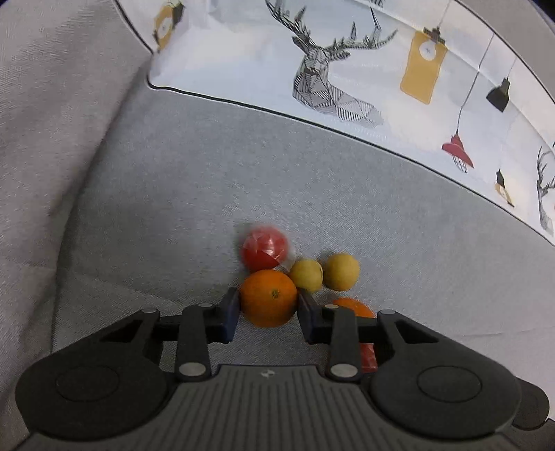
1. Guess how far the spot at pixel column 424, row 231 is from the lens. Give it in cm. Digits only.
24.1
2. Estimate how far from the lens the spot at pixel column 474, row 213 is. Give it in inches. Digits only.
10.9
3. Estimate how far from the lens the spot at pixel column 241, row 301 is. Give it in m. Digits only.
0.148
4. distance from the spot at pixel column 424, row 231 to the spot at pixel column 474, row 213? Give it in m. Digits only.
0.128
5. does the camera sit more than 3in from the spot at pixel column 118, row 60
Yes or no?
yes
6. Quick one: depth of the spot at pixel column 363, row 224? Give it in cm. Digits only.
22.6
